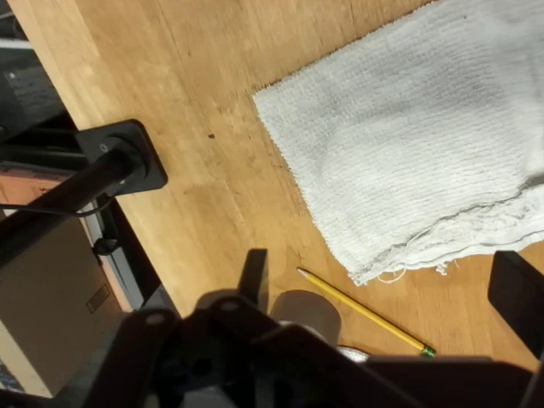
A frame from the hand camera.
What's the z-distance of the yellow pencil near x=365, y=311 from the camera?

44.9 centimeters

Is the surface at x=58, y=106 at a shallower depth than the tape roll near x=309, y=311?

No

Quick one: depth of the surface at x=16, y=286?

92.3 centimeters

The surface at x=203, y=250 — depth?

48.3 centimeters

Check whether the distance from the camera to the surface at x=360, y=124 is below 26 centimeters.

No

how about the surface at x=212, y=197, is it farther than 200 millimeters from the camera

Yes

